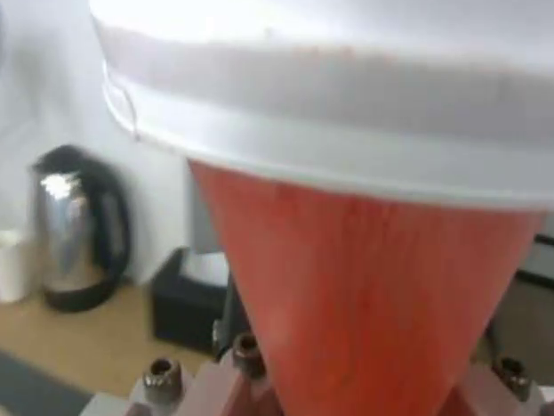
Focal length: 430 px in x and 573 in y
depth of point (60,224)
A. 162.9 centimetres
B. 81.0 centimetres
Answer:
B
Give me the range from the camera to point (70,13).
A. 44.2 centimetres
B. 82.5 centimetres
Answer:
B
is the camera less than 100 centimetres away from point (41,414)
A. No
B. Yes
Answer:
B
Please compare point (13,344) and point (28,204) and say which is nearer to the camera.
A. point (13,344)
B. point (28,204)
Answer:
A
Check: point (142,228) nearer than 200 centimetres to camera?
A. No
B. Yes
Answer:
B
